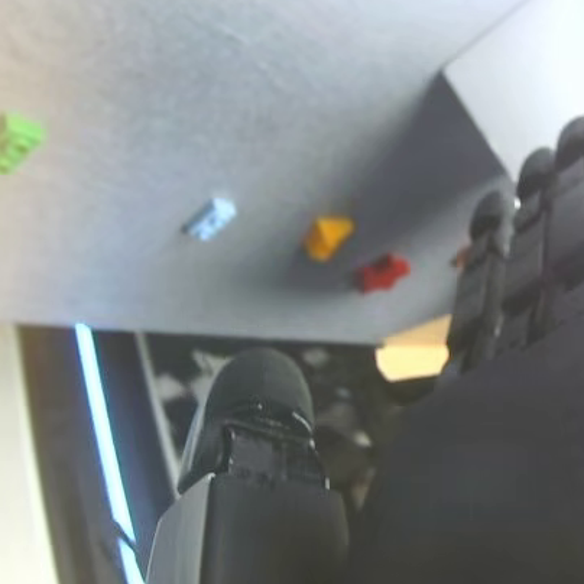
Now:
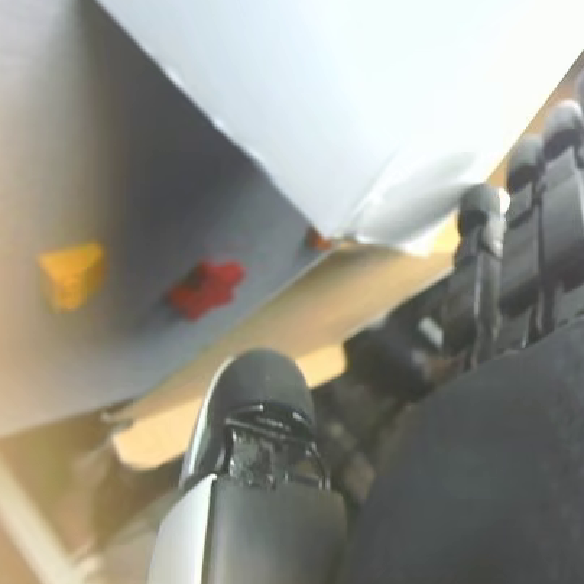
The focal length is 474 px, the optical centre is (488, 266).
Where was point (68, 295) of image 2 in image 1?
[325, 250]
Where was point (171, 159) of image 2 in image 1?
[417, 180]
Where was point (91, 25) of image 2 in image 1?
[431, 94]
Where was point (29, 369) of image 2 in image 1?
[260, 292]
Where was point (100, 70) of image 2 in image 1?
[419, 119]
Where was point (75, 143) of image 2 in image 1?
[381, 157]
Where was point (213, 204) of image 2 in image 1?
[419, 216]
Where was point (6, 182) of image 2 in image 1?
[337, 169]
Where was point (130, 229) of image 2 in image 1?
[370, 217]
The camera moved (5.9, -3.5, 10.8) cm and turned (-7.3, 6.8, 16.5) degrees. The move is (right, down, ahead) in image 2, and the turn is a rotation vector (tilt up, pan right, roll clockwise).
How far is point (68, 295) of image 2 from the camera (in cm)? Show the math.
Match in image 1: (325, 250)
Lens distortion: small
With the camera's turn undone = (325, 250) rotated by (7.3, -6.8, -16.5) degrees = (252, 246)
Parallax in x = 252 - 68 = 184 px
Pixels from centre = 252 - 488 = -236 px
Depth = (focal length × move right - pixels from centre × move ahead) / parallax = (474 × 5.9 - (-236) × 10.8) / 184 = (2796.6 - (-2548.8)) / 184 = 5345.4 / 184 = 29.1 cm
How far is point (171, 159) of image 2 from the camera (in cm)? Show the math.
Match in image 1: (417, 180)
Lens distortion: small
With the camera's turn undone = (417, 180) rotated by (7.3, -6.8, -16.5) degrees = (324, 147)
Parallax in x = 324 - 171 = 153 px
Pixels from centre = 324 - 488 = -164 px
Depth = (focal length × move right - pixels from centre × move ahead) / parallax = (474 × 5.9 - (-164) × 10.8) / 153 = (2796.6 - (-1771.2)) / 153 = 4567.8 / 153 = 29.9 cm
